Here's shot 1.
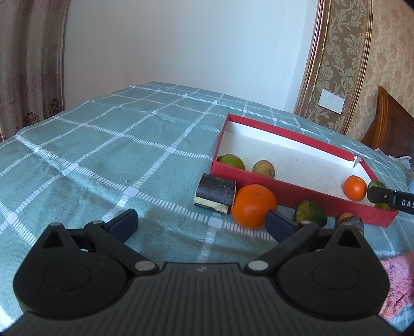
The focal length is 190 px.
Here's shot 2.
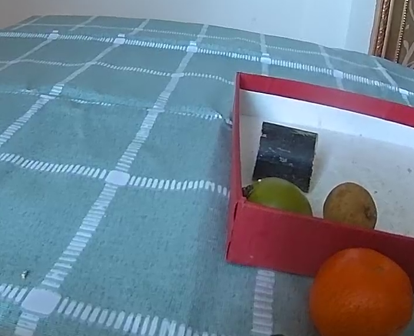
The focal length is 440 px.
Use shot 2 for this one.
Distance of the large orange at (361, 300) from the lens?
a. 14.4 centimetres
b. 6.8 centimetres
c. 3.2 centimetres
a.
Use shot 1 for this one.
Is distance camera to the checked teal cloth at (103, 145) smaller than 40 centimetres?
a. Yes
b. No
a.
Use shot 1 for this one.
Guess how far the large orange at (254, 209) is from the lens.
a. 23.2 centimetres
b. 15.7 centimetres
b.
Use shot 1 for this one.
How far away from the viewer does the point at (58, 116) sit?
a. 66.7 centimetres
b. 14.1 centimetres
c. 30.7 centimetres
c.
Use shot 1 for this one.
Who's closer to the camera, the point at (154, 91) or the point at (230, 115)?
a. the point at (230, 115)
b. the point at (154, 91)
a.
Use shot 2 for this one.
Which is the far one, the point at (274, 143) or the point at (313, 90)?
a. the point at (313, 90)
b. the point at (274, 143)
a.
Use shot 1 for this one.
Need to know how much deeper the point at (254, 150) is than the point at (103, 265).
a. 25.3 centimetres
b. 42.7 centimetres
a.
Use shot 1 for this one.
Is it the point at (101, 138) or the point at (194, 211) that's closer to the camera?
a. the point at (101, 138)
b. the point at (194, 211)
b.
